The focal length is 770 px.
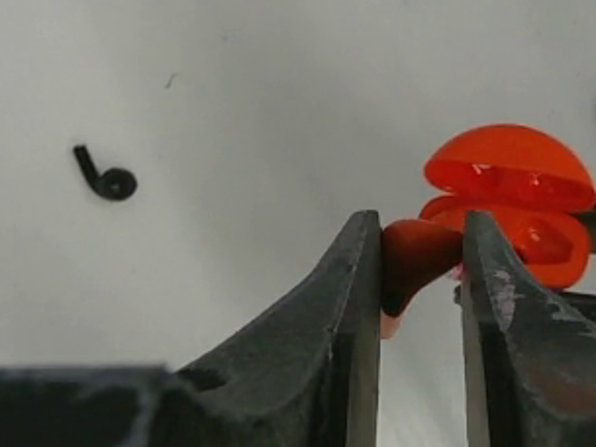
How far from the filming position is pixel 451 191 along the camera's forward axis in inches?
8.12

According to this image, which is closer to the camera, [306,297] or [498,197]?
[306,297]

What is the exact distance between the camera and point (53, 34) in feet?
1.21

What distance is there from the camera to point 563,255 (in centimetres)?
19.9

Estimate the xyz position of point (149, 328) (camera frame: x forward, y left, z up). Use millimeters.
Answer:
(354, 62, -44)

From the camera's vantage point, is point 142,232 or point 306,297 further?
point 142,232

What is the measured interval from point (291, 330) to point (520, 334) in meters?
0.03

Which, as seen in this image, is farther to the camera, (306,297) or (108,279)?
(108,279)

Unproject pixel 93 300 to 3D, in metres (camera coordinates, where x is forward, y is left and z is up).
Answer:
(0.352, 0.085, -0.032)

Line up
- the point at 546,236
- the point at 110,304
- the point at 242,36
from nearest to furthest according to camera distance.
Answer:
the point at 546,236
the point at 110,304
the point at 242,36

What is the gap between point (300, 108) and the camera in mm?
385

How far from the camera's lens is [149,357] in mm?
352

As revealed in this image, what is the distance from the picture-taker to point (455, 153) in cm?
19.8

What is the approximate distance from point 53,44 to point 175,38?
0.177 ft

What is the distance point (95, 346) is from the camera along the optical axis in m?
0.35

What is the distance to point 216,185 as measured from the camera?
37.0cm

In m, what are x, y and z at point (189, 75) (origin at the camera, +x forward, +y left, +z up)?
(0.378, 0.052, 0.072)

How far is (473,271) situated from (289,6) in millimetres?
310

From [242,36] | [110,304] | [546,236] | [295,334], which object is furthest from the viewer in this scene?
[242,36]

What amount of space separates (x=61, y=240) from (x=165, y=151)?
0.06 m

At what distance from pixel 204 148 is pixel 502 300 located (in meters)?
0.29

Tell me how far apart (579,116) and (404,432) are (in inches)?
7.75

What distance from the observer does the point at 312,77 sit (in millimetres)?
390
